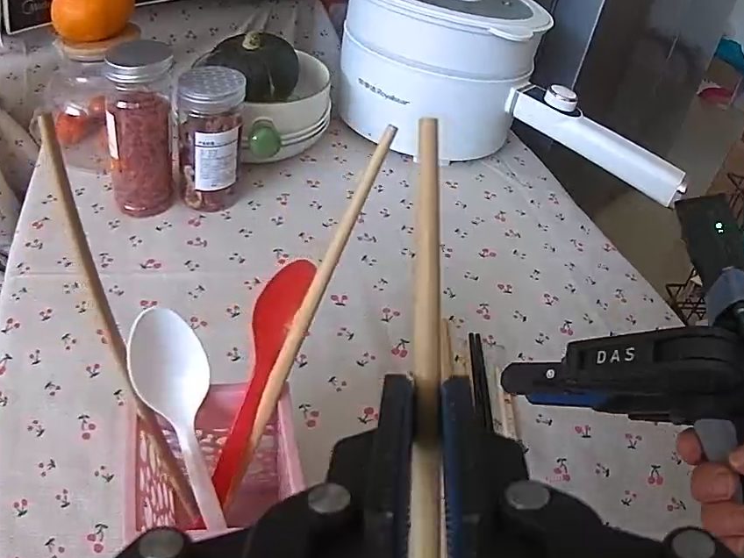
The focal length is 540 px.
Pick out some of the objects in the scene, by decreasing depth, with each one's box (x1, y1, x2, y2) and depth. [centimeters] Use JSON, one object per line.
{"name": "dark green pumpkin", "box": [199, 31, 300, 103], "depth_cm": 49.1}
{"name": "glass jar", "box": [42, 24, 140, 172], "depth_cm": 41.9}
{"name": "glass jar", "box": [175, 67, 247, 211], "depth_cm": 38.9}
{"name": "glass jar", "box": [104, 39, 174, 217], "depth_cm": 34.5}
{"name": "red spoon", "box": [214, 259, 317, 504], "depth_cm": 22.5}
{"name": "white spoon", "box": [127, 306, 227, 530], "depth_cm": 20.5}
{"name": "pink plastic basket", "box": [125, 383, 305, 542], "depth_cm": 19.1}

